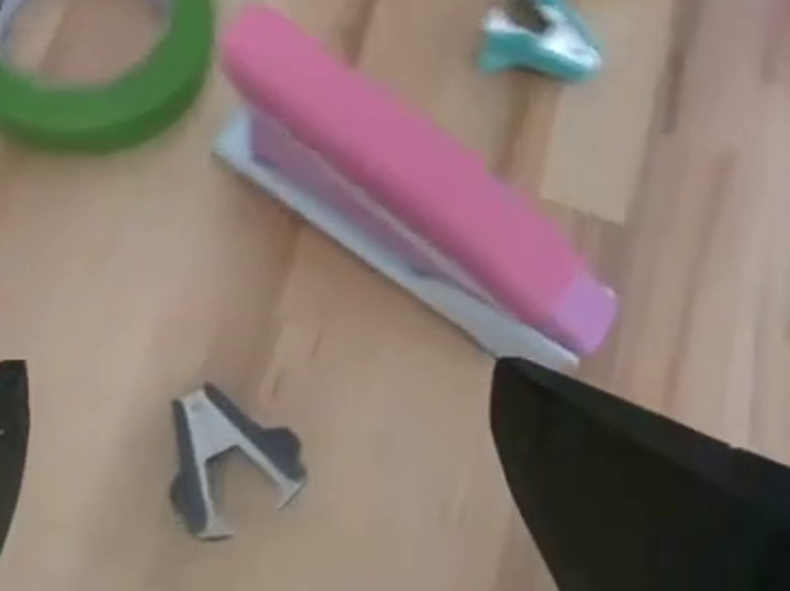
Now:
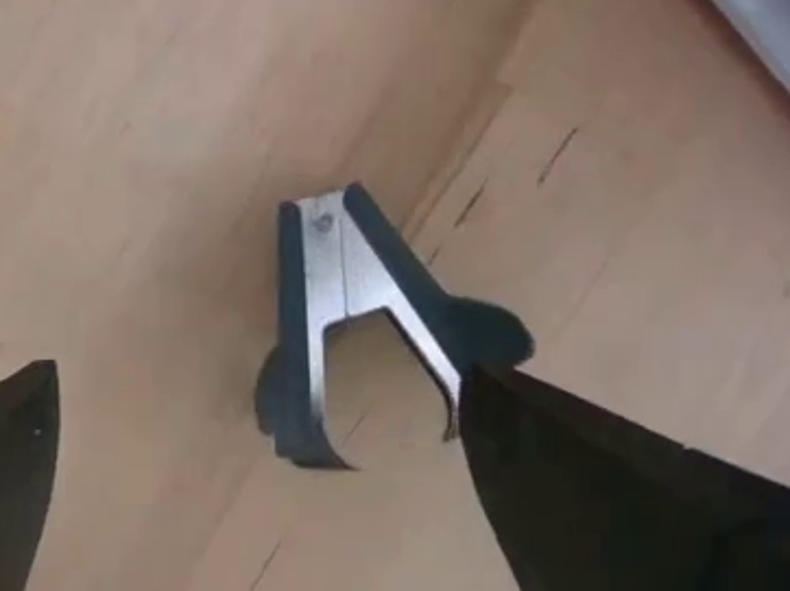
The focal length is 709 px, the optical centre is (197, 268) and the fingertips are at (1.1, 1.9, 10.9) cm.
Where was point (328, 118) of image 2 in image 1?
[190, 352]
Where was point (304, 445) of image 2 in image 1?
[202, 527]
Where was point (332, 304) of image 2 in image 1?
[208, 447]
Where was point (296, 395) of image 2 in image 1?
[195, 498]
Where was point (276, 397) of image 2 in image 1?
[184, 501]
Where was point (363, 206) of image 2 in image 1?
[214, 394]
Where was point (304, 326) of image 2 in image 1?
[194, 460]
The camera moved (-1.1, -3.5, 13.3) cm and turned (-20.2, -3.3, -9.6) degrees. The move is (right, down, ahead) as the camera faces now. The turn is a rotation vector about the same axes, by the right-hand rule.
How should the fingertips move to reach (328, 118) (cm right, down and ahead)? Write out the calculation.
In image 1: (190, 352)
Lens distortion: small
Corrected for the turn = (190, 352) rotated by (20.2, 3.3, 9.6) degrees = (239, 101)
Shift in x = 239 - 328 = -89 px
Pixels from centre = 239 - 197 = 42 px
Depth = (focal length * move right - pixels from centre * move ahead) / shift = (709 * (-1.1) - 42 * 13.3) / (-89) = (-779.9 - 558.6) / (-89) = -1338.5 / (-89) = 15.0 cm
Right of the camera = (x - centre x) * depth / focal length = (328 - 197) * 15.0 / 709 = 2.8 cm
Down from the camera = (y - centre y) * depth / focal length = (118 - 268) * 15.0 / 709 = -3.2 cm
Offset = (right, down, depth) - fingertips = (2.8, -3.2, 15.0) - (1.1, 1.9, 10.9) = (1.7, -5.1, 4.1) cm
If I closed now, would that point be between the fingertips? no
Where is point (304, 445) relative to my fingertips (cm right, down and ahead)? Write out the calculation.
In image 1: (202, 527)
Lens distortion: small
Corrected for the turn = (202, 527) rotated by (20.2, 3.3, 9.6) degrees = (221, 268)
Shift in y = 268 - 445 = -177 px
Pixels from centre = 268 - 268 = 0 px
Depth = (focal length * move down - pixels from centre * move ahead) / shift = (709 * (-3.5) - 0 * 13.3) / (-177) = (-2481.5 - 0) / (-177) = -2481.5 / (-177) = 14.0 cm
Right of the camera = (x - centre x) * depth / focal length = (304 - 197) * 14.0 / 709 = 2.1 cm
Down from the camera = (y - centre y) * depth / focal length = (445 - 268) * 14.0 / 709 = 3.5 cm
Offset = (right, down, depth) - fingertips = (2.1, 3.5, 14.0) - (1.1, 1.9, 10.9) = (1.0, 1.6, 3.1) cm
If I closed now, would that point be between the fingertips? no
